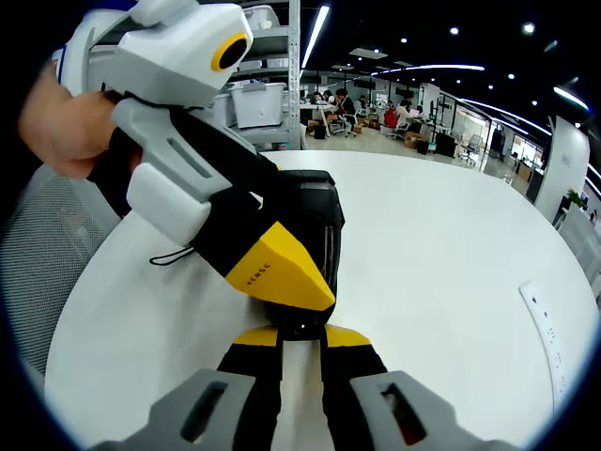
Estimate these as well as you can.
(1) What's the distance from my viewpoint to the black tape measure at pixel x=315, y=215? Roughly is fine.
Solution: about 4 in
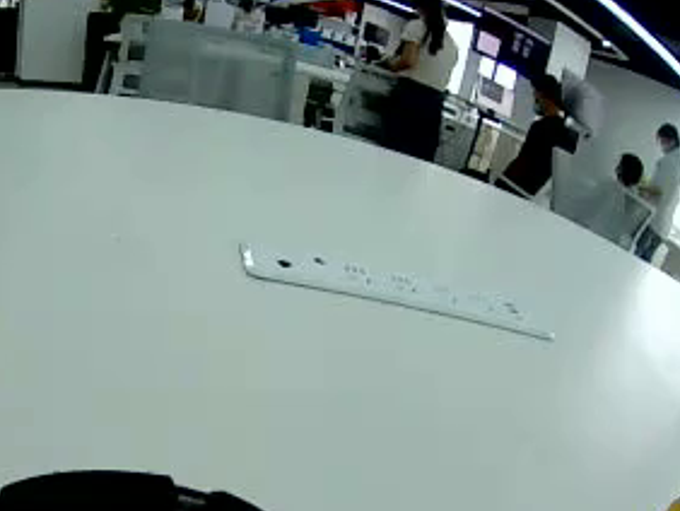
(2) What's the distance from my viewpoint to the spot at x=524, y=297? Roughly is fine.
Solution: about 21 in
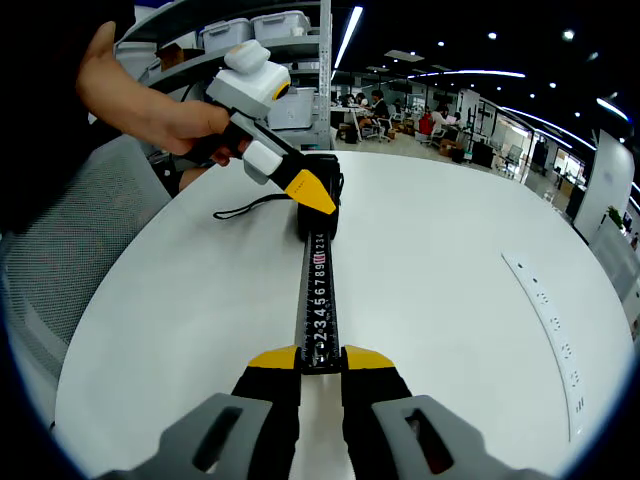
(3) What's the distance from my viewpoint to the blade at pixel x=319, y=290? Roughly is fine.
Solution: about 6 in
